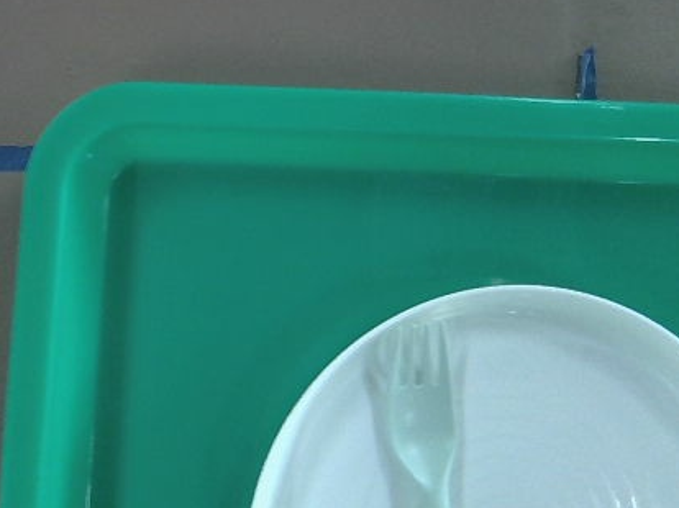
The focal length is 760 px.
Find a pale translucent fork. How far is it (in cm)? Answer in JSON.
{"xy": [414, 403], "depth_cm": 27.6}
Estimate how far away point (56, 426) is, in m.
0.254
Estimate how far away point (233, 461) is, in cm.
28.1
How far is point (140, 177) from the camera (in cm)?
28.3
